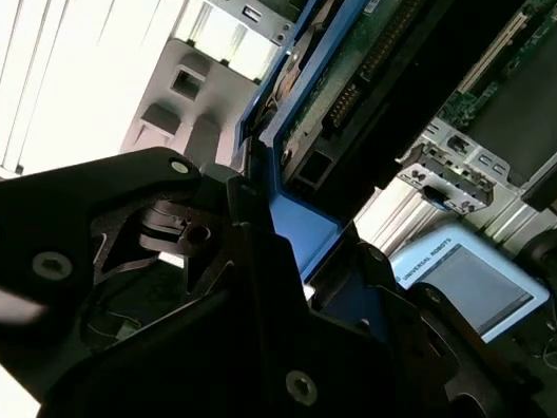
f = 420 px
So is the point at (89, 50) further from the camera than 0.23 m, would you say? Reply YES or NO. YES
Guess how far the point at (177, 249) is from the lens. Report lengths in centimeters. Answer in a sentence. From the lens, the point at (177, 249) is about 11.1 cm away.
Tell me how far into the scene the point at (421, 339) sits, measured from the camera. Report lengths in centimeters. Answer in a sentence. In camera coordinates, the point at (421, 339) has a depth of 9.6 cm.
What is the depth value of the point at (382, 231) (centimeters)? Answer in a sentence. The depth of the point at (382, 231) is 56.6 cm.
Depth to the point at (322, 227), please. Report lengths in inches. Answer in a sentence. From the lens, the point at (322, 227) is about 5.3 in away.
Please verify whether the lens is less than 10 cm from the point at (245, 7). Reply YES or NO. NO
